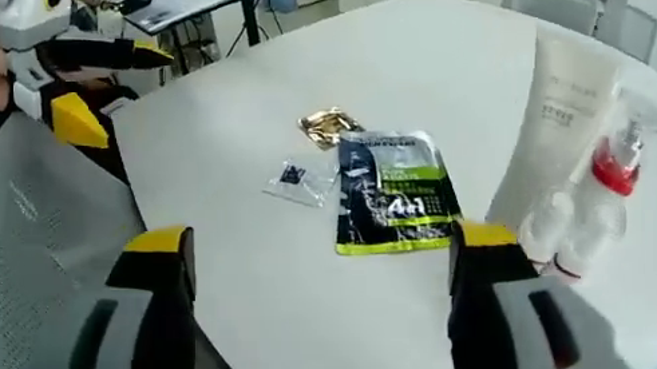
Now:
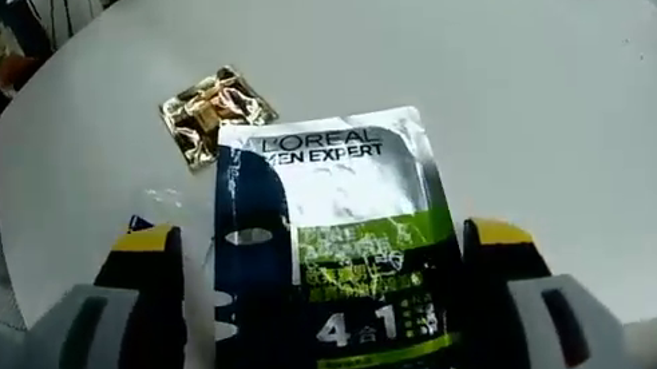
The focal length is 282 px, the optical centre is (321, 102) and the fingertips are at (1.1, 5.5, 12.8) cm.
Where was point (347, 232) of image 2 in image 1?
[401, 171]
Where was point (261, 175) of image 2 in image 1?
[361, 150]
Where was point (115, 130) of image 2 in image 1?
[262, 130]
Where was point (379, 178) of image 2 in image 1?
[414, 153]
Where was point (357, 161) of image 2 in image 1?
[404, 147]
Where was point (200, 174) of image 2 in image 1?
[326, 150]
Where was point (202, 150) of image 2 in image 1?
[327, 141]
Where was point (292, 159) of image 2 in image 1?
[374, 145]
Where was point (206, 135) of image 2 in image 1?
[329, 135]
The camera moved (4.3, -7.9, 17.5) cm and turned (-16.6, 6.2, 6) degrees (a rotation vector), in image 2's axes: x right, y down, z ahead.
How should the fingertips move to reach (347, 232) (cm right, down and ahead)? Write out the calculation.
Match in image 1: (401, 171)
Lens distortion: small
Corrected for the turn = (401, 171) rotated by (16.6, -6.2, -6) degrees = (370, 81)
Shift in y = 81 - 232 = -151 px
Pixels from centre = 81 - 102 = -21 px
Depth = (focal length * move down - pixels from centre * move ahead) / shift = (282 * (-7.9) - (-21) * 17.5) / (-151) = (-2227.8 - (-367.5)) / (-151) = -1860.3 / (-151) = 12.3 cm
Right of the camera ≈ 1.2 cm
Down from the camera ≈ 6.2 cm
Offset = (right, down, depth) - fingertips = (1.2, 6.2, 12.3) - (1.1, 5.5, 12.8) = (0.1, 0.7, -0.5) cm
Between the fingers? yes
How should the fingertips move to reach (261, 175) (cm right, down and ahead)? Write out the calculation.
Match in image 1: (361, 150)
Lens distortion: small
Corrected for the turn = (361, 150) rotated by (16.6, -6.2, -6) degrees = (330, 65)
Shift in y = 65 - 175 = -110 px
Pixels from centre = 65 - 102 = -37 px
Depth = (focal length * move down - pixels from centre * move ahead) / shift = (282 * (-7.9) - (-37) * 17.5) / (-110) = (-2227.8 - (-647.5)) / (-110) = -1580.3 / (-110) = 14.4 cm
Right of the camera ≈ -3.2 cm
Down from the camera ≈ 3.9 cm
Offset = (right, down, depth) - fingertips = (-3.2, 3.9, 14.4) - (1.1, 5.5, 12.8) = (-4.3, -1.6, 1.6) cm
Between the fingers? no
